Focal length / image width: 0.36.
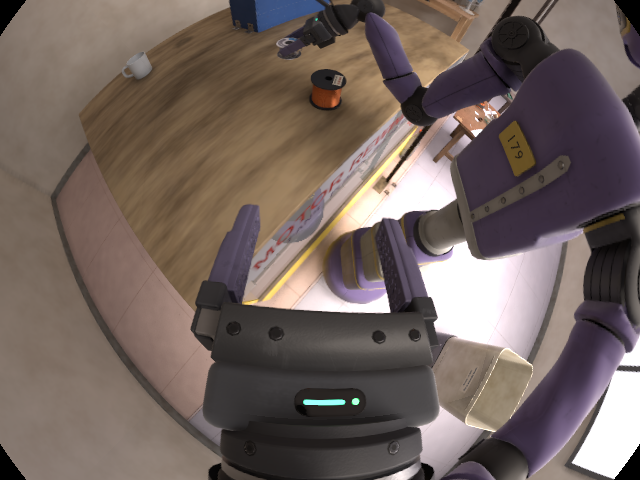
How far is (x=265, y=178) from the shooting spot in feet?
1.394

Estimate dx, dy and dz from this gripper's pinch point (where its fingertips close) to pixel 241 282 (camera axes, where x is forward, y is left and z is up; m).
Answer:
(-0.039, 0.033, -0.028)

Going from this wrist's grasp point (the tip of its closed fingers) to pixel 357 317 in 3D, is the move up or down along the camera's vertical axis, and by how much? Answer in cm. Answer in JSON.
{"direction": "down", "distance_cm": 3.5}

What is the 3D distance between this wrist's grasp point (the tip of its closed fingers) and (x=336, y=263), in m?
1.092

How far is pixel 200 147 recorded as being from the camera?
431 mm

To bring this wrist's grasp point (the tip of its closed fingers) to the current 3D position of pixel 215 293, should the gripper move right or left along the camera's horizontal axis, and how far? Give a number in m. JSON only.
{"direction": "left", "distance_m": 0.039}

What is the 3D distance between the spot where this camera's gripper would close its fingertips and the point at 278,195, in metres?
0.308

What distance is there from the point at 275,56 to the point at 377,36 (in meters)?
0.388

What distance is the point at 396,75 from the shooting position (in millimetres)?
322

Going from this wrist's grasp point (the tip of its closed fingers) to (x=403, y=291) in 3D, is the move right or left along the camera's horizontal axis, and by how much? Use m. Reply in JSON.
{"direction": "right", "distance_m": 0.036}

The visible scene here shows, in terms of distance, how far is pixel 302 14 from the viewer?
0.595 metres

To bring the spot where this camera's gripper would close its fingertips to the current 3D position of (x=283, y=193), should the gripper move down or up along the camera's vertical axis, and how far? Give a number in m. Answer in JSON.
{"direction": "up", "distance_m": 0.077}

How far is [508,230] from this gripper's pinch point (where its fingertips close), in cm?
27.3

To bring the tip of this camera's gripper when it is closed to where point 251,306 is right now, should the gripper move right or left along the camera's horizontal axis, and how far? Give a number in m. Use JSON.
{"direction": "left", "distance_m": 0.022}

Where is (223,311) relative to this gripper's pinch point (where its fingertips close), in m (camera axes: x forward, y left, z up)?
(-0.065, 0.030, -0.033)

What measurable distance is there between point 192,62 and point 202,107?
10.74 inches

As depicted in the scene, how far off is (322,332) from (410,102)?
1.402 ft

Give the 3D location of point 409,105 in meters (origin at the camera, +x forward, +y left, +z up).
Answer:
(0.346, -0.164, 0.246)

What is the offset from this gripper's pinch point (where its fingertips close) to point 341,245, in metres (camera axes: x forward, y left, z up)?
(1.104, -0.116, -0.040)

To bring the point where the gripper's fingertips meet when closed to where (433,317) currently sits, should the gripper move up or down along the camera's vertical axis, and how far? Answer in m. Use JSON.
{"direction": "down", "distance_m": 0.042}
